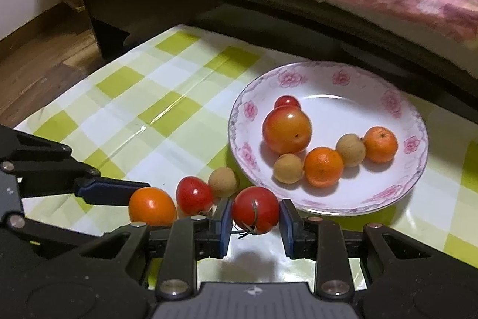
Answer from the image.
**Looking at the picture, what's the actual width of the large red-orange apple?**
41 mm

**Which one is more in the foreground, the red tomato at (261, 221) or the white flowered bowl?**
the red tomato

**Where along the depth axis is the large red-orange apple, counting from the camera?**
223 mm

